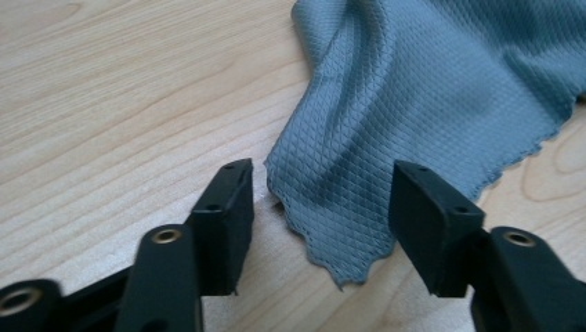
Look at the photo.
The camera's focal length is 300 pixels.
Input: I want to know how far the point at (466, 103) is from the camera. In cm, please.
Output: roughly 13.2 cm
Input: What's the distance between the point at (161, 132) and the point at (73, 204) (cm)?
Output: roughly 4.2 cm
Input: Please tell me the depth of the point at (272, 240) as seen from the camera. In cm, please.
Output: roughly 10.5 cm
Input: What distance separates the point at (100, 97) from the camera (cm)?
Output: roughly 13.6 cm
